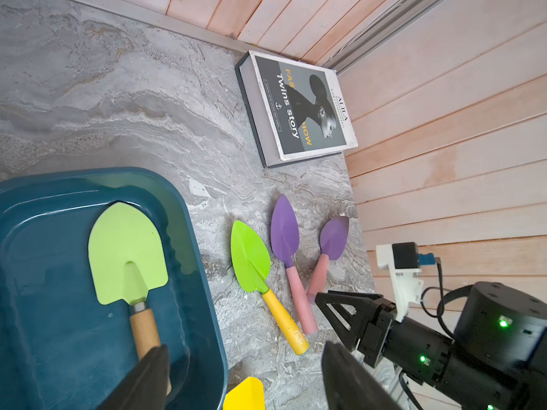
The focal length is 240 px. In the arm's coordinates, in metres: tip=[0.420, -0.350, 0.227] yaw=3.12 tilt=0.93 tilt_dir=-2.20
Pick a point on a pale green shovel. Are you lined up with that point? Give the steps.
Pale green shovel: pixel (127, 254)
Spot straight below the gripper: (132, 310)
Gap right in the image ≈ -0.008 m
Gap up in the image ≈ 0.055 m
Image right, in the arm's axes = (cos(yaw), sin(yaw)) = (cos(3.12), sin(3.12)) = (-1.000, 0.022)
Image up, in the arm's axes = (-sin(yaw), cos(yaw)) = (-0.022, -1.000)
Move = gap right × image right + gap up × image up = -0.008 × (-1.000, 0.022) + 0.055 × (-0.022, -1.000) = (0.007, -0.055) m
Target = tip + move = (0.420, -0.350) + (0.007, -0.055) = (0.427, -0.405) m
Length of the move = √(0.007² + (-0.055)²) = 0.055 m
Lined up (within 0.02 m)? 0.055 ≥ 0.02, so no
